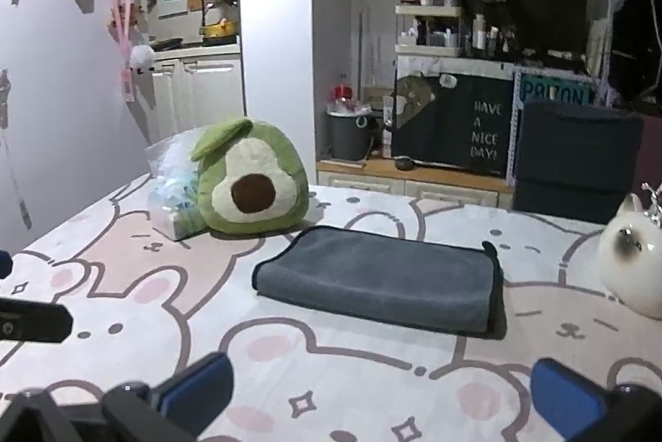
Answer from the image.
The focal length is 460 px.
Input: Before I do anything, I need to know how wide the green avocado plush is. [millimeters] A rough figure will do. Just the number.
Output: 169
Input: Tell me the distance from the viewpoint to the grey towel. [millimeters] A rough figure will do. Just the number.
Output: 574
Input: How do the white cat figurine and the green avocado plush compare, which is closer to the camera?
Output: white cat figurine
